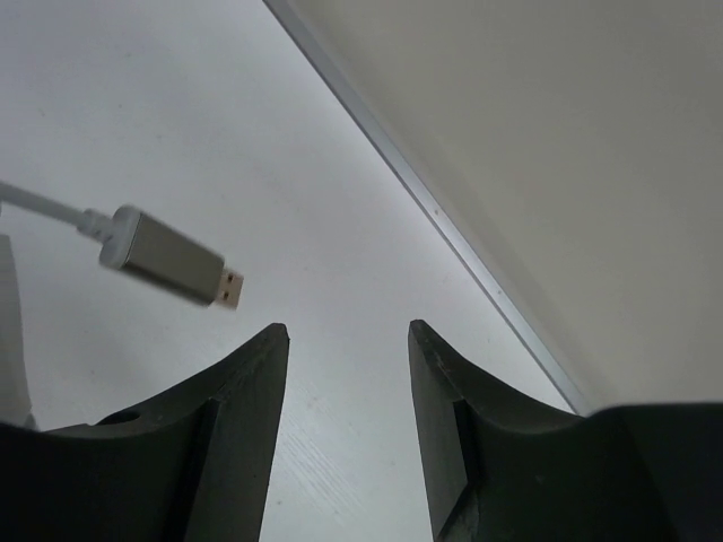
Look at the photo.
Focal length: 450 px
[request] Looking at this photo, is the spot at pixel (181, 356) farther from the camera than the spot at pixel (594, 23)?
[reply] Yes
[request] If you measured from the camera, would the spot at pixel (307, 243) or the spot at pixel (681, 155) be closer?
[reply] The spot at pixel (681, 155)
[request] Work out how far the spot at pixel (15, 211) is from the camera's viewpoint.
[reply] 14.7 in
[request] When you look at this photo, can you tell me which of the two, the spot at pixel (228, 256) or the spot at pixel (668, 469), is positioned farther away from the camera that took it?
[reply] The spot at pixel (228, 256)
